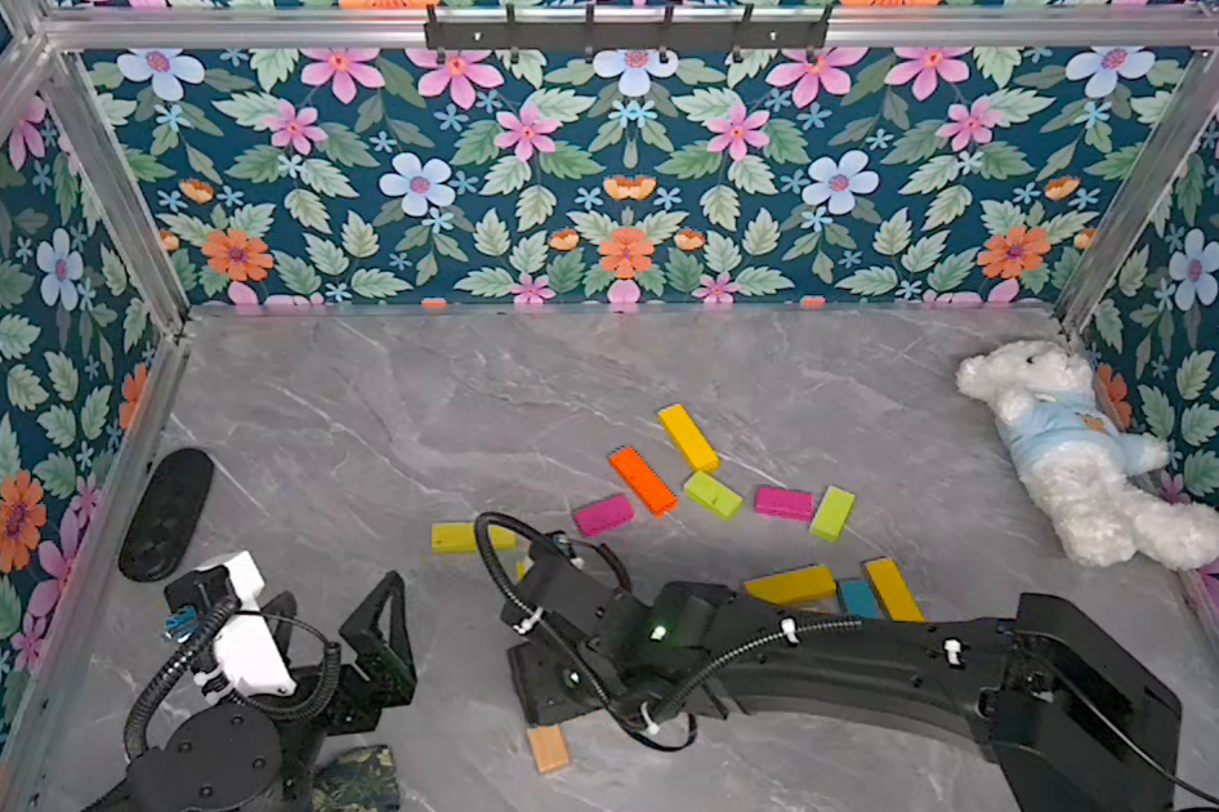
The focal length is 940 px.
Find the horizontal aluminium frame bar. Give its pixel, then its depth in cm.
(57, 27), 94.7 cm
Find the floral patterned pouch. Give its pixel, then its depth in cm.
(373, 781), 83.4 cm
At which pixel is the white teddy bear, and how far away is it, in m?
(1054, 419), 0.992 m
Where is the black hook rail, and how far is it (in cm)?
(748, 34), 93.3 cm
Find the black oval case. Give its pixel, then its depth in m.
(170, 507), 1.008 m
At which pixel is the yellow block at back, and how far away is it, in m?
(684, 432), 1.093 m
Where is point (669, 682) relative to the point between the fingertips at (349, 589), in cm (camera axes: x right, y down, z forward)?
22.1, 4.1, -8.4
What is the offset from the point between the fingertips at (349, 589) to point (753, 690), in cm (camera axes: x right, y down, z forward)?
26.7, 3.6, -11.8
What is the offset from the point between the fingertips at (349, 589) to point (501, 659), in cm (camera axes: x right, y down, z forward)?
8.9, 12.1, 25.6
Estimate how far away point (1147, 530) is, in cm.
93.6
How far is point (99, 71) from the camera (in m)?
1.000
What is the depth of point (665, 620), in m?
0.621
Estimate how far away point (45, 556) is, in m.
0.998
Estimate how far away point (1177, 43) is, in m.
0.957
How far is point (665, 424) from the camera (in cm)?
110.0
